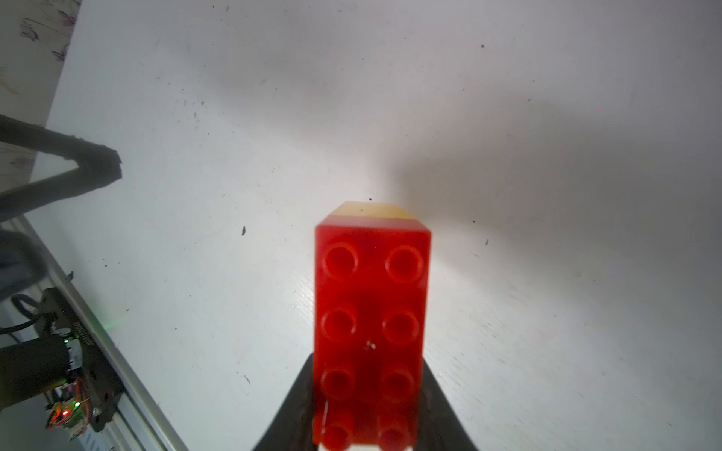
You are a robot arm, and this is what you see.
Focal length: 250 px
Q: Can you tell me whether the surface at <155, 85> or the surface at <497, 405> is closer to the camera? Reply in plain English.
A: Between the surface at <155, 85> and the surface at <497, 405>, the lens is nearest to the surface at <497, 405>.
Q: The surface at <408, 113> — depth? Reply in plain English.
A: From the viewpoint of this photo, the surface at <408, 113> is 191 millimetres away.
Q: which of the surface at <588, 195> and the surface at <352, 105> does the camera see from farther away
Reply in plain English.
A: Between the surface at <588, 195> and the surface at <352, 105>, the greater distance from the camera belongs to the surface at <352, 105>.
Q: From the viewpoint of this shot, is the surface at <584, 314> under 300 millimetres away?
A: Yes.
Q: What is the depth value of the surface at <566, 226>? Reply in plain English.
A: As far as I can tell, the surface at <566, 226> is 158 millimetres from the camera.
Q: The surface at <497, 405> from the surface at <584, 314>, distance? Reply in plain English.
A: As the crow flies, the surface at <497, 405> to the surface at <584, 314> is 78 millimetres.
